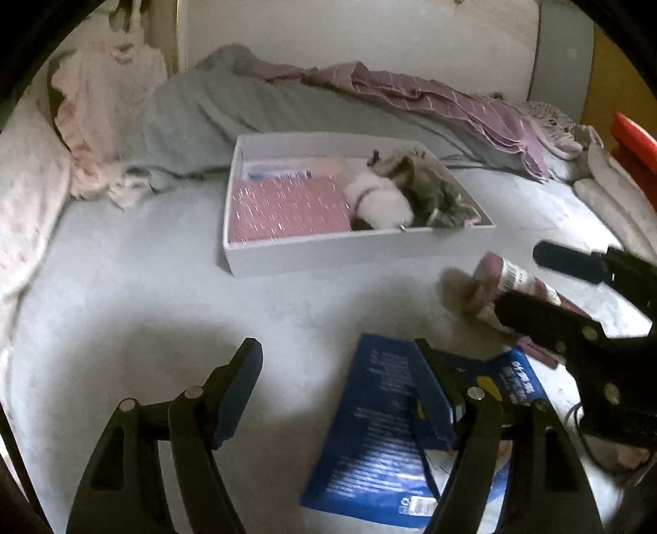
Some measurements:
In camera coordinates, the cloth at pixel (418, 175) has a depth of 0.219 meters.
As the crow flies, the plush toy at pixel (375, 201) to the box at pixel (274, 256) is 0.093 meters.
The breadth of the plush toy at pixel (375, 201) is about 0.047 meters.
